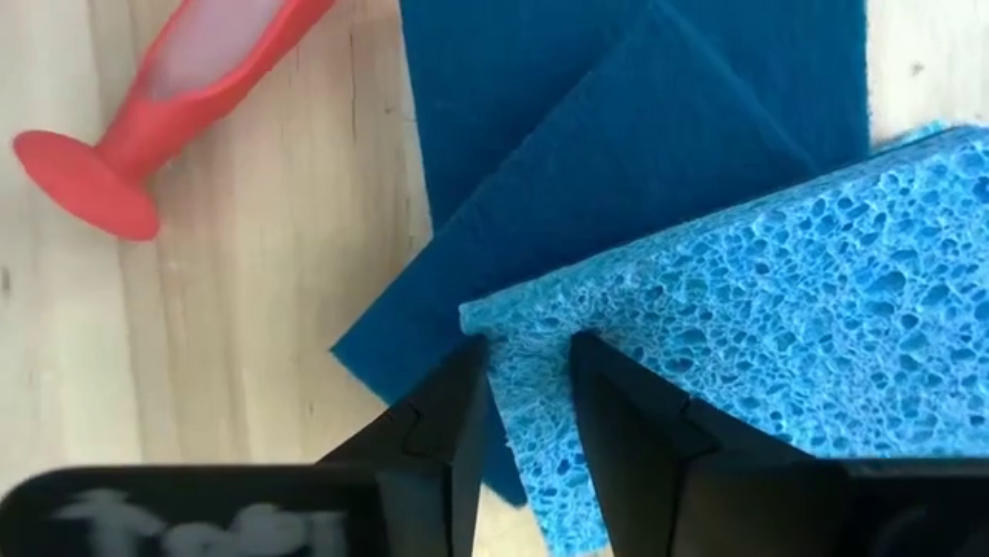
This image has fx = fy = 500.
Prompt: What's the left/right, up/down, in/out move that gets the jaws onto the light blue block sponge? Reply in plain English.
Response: Go 51 mm right, 16 mm up and 4 mm back.

